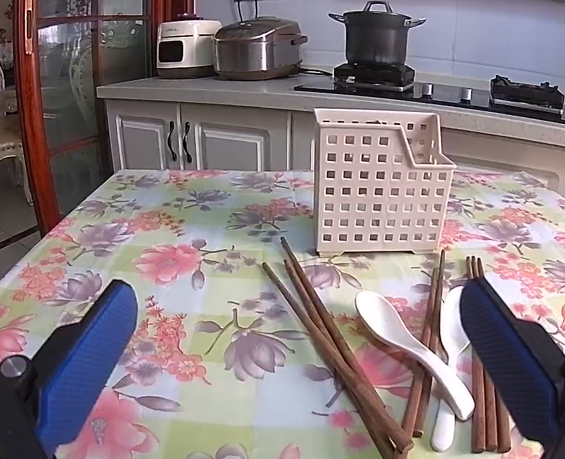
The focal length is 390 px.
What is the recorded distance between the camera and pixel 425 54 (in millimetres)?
1264

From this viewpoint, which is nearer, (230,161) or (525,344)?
(525,344)

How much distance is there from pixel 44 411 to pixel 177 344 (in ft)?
0.831

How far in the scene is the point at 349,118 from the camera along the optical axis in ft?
1.441

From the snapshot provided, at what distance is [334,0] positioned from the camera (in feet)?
4.336

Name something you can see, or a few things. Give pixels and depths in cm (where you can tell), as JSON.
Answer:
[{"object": "black pot", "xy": [377, 35], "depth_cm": 99.3}, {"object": "floral cloth", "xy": [174, 264], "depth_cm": 41.7}, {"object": "cream perforated utensil holder", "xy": [377, 185], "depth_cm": 39.4}, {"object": "glass sliding door", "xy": [72, 10]}]

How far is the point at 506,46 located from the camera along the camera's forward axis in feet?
3.651

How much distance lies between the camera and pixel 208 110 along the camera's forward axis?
1.104m

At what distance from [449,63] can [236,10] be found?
37.13 inches

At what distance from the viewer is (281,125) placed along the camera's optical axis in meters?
1.015

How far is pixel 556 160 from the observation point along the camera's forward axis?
0.723 m

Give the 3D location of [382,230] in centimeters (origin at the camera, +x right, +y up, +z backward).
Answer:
(10.9, -0.2, -41.9)

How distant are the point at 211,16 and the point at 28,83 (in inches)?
35.22

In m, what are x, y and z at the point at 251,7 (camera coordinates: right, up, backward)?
(-0.144, 0.943, -1.490)

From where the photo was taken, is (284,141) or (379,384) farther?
(284,141)

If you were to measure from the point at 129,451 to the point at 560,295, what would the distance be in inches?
16.46

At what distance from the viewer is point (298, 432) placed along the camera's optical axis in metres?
0.237
